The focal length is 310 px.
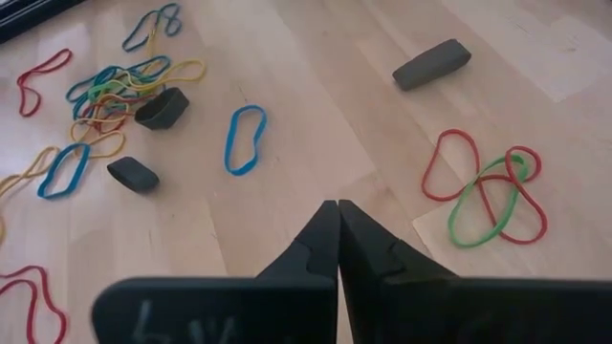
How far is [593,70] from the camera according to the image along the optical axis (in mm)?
237

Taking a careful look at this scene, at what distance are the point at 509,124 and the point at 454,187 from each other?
6.7 centimetres

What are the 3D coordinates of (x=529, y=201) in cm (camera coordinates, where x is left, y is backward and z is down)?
(-15.0, -20.6, 2.0)

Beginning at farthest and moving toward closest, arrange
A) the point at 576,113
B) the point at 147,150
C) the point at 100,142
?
the point at 100,142, the point at 147,150, the point at 576,113

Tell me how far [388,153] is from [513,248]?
0.106 m

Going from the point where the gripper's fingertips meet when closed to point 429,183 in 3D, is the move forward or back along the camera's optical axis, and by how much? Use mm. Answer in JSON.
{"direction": "forward", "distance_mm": 121}

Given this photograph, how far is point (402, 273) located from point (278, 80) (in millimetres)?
278

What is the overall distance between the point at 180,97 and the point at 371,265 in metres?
0.305

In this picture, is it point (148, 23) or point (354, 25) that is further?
point (148, 23)

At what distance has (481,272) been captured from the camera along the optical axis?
7.75 inches

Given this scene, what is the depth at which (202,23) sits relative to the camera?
38.5 cm

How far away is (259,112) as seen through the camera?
0.984 feet

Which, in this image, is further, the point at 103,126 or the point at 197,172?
the point at 103,126

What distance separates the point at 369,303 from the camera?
68 mm

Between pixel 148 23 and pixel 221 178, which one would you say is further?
pixel 148 23

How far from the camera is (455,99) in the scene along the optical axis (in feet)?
0.836

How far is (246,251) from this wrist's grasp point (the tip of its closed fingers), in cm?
15.1

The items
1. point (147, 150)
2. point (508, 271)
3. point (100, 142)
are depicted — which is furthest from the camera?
point (100, 142)

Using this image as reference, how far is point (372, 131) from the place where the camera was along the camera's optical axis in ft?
0.856

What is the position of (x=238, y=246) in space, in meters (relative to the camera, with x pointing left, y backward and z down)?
(0.053, -0.245, 0.059)

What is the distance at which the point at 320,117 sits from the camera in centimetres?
28.0

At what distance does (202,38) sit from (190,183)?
7.61 inches

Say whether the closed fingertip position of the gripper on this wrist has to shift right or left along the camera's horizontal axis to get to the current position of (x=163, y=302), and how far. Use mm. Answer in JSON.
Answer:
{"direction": "left", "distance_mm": 26}

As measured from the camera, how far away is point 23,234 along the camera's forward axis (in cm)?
30.5

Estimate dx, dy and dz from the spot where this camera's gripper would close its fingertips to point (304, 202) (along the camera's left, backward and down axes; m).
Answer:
(0.011, -0.139, 0.006)

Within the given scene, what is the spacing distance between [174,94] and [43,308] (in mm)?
221

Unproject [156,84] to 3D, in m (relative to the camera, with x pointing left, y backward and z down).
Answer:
(0.165, -0.343, -0.095)
